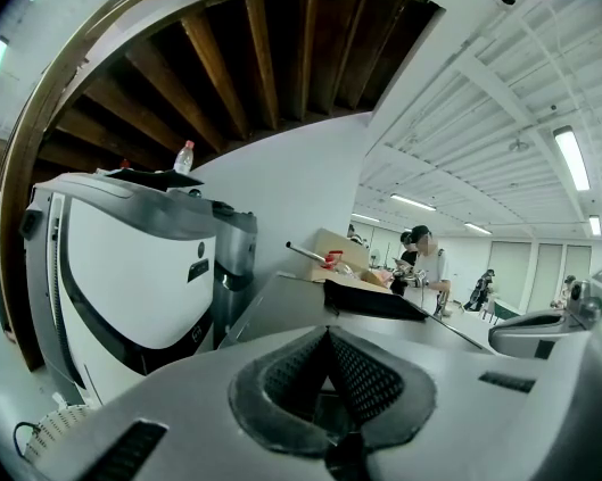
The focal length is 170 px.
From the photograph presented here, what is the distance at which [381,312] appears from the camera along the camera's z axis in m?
0.450

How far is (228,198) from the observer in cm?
152.9

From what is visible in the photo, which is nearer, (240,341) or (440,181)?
(240,341)

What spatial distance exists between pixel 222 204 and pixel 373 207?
4.295 metres

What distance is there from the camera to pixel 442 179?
2.299 m

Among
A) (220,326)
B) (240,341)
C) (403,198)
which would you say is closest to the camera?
(240,341)

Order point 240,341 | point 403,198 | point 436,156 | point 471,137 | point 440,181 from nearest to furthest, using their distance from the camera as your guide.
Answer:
point 240,341
point 471,137
point 436,156
point 440,181
point 403,198

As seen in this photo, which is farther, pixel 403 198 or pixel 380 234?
pixel 380 234

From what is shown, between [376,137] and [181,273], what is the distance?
7.298ft

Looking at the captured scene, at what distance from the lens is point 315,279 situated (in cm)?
79.9

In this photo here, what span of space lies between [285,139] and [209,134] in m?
0.661

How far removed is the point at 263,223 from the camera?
1.573m

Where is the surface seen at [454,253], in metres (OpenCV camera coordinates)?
(4.577, 0.379, 3.950)

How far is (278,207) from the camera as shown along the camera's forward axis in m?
1.566

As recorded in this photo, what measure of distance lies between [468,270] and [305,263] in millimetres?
5052

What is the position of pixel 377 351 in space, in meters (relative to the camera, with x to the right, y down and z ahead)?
(0.032, 0.050, 0.063)

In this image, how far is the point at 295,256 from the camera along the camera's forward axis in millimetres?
1623

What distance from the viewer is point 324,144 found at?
1525mm

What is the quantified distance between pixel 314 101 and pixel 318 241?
129.1cm

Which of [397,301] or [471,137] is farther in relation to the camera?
[471,137]

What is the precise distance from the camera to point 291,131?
1.487 metres

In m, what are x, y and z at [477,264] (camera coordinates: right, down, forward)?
(4.892, 0.680, 3.319)

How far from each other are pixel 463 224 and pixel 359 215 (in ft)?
10.330
